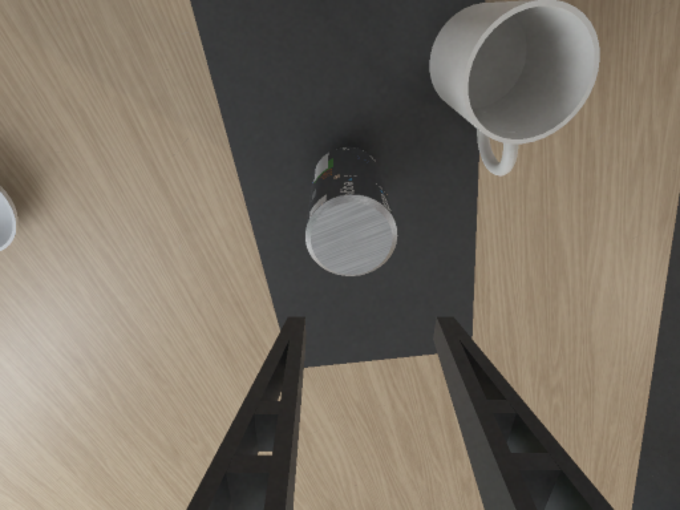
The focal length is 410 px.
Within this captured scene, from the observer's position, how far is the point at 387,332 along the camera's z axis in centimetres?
49.6

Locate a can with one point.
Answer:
(349, 214)

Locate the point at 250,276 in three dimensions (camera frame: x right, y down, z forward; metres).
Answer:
(-0.099, 0.024, 0.454)

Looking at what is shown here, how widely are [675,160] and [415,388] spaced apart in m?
0.38

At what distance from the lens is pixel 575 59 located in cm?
26.8

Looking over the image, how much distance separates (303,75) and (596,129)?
0.27 m

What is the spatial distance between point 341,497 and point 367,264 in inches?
21.28

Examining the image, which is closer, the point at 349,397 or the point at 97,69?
the point at 97,69

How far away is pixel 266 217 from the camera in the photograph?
0.42 metres

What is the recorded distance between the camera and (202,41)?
0.34 m

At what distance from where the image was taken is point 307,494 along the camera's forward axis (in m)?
0.67

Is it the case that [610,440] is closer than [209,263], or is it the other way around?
[209,263]

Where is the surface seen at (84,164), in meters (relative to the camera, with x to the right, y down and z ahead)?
(-0.240, -0.086, 0.388)

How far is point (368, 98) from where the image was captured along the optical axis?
36.0 centimetres

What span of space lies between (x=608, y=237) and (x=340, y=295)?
29.1 cm

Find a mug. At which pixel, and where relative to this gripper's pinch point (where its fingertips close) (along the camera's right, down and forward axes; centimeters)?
[515,71], offset (14.0, -17.3, 24.0)

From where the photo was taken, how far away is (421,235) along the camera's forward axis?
1.407ft

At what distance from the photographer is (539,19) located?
0.939ft
